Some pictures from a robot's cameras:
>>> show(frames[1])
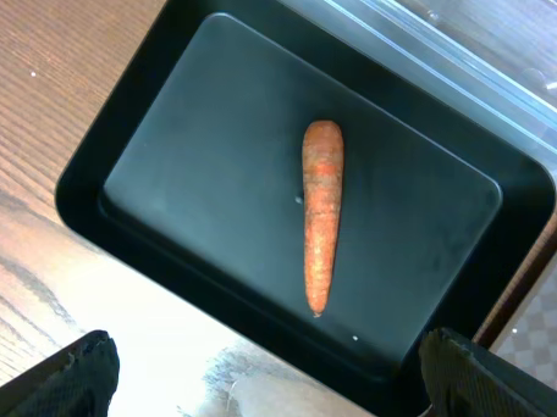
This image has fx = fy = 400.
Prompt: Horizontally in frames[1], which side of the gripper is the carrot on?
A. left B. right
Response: B. right

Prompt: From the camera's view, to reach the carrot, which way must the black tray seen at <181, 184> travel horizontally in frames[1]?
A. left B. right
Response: B. right

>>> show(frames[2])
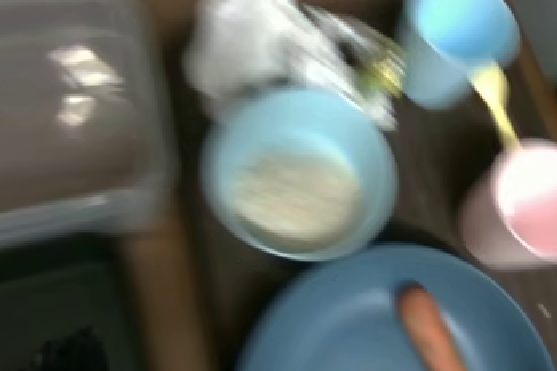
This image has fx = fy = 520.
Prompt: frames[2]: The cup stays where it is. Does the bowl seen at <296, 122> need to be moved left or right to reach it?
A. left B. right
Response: B. right

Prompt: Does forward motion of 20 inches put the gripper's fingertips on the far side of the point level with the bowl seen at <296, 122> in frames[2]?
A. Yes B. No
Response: A. Yes

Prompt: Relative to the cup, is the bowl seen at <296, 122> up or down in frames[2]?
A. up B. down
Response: B. down

